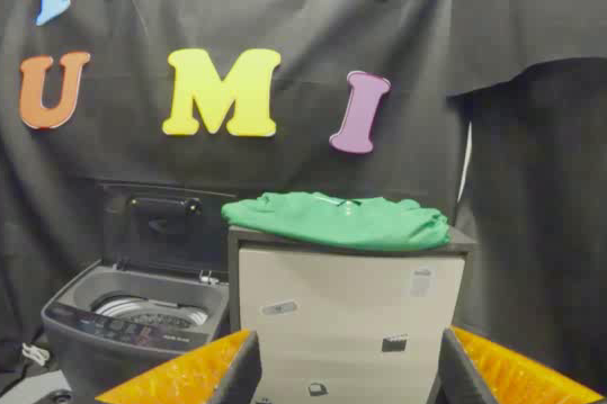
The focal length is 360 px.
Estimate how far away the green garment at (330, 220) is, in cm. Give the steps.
Physical size ≈ 35.3 cm
Opposite edges: (222, 212), (447, 229)
Size in the image = √((447 − 222)² + (229 − 212)²) = 226 px
Distance = focal length × physical size / size in the image = 360 × 35.3 / 226 = 56.2 cm
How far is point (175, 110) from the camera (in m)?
1.03
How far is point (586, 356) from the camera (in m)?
0.58
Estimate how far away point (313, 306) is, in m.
0.53
